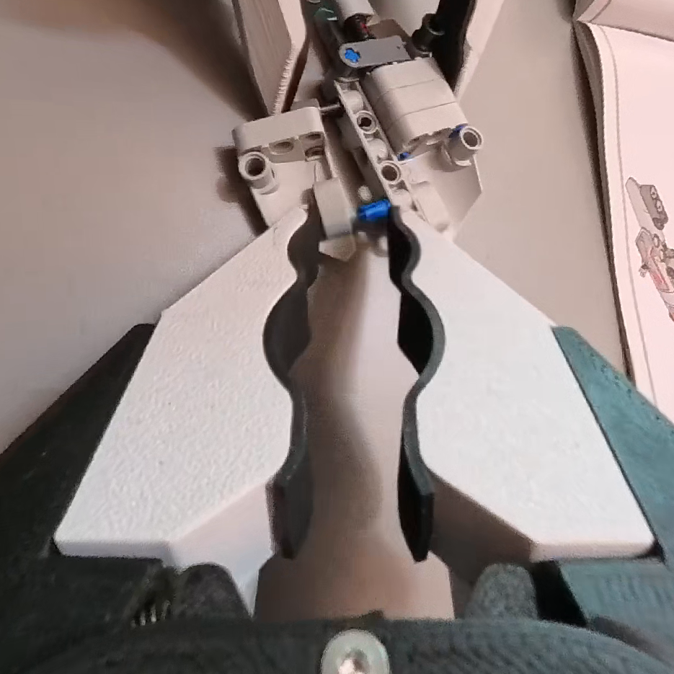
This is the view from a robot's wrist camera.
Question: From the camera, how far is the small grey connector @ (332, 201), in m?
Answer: 0.152 m.

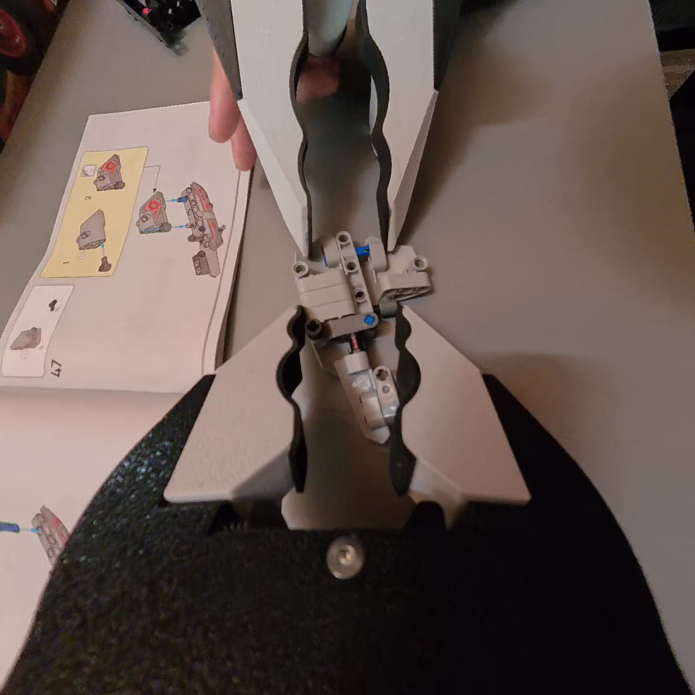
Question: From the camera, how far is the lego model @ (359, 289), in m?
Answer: 0.145 m.

